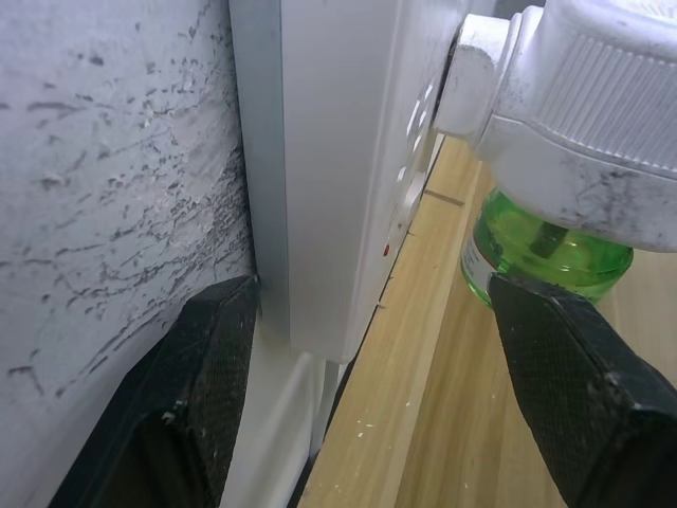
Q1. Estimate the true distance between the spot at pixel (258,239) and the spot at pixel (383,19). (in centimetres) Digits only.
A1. 5.7

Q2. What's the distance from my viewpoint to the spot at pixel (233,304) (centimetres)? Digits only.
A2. 7.3

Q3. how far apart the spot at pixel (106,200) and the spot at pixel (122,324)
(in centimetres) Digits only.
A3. 2.4

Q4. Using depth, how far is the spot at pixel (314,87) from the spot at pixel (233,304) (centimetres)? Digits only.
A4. 4.0

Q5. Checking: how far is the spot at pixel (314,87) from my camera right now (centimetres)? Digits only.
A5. 7.1

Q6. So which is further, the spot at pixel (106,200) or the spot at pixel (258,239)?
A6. spot at pixel (258,239)

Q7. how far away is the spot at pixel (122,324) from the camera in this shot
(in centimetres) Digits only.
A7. 7.4

